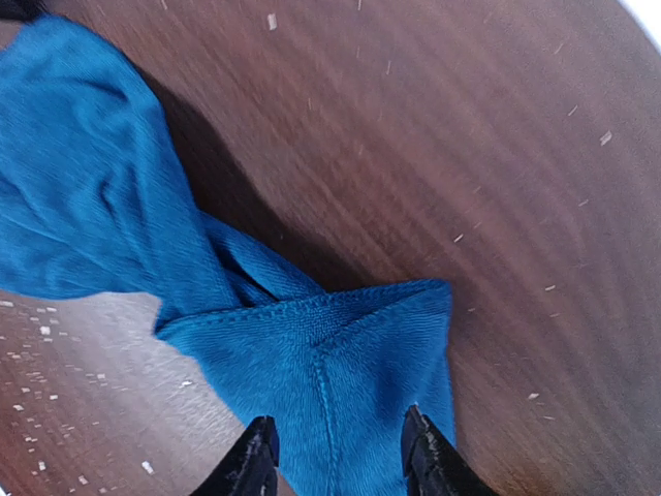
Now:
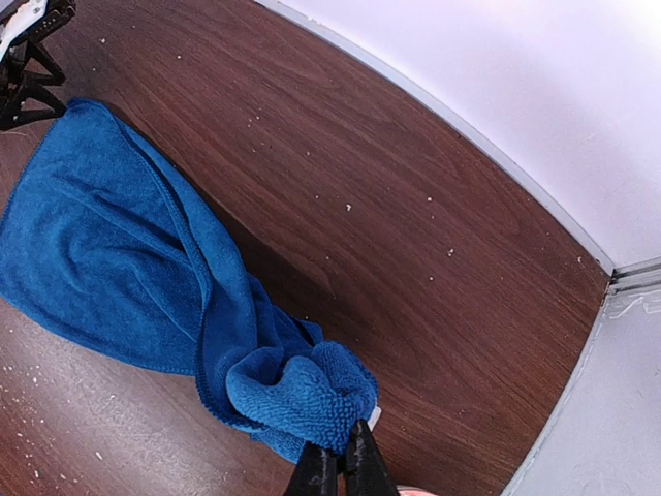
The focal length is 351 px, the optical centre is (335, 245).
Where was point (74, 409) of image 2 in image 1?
[110, 392]
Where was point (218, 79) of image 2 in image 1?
out of view
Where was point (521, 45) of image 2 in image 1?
out of view
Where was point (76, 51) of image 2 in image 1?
out of view
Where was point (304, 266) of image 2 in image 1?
[556, 205]
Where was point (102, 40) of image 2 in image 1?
out of view
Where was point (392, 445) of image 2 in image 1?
[582, 471]
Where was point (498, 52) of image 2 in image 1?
out of view
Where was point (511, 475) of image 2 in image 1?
out of view
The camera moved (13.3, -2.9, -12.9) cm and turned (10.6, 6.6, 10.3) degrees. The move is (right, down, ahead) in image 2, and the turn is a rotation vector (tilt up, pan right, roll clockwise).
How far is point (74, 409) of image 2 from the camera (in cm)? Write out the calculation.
Match in image 1: (110, 392)
Lens distortion: too large to triangulate
Depth ≈ 25.5 cm
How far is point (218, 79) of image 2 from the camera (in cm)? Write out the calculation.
Match in image 1: out of view, so can't triangulate
Depth ≈ 35.6 cm
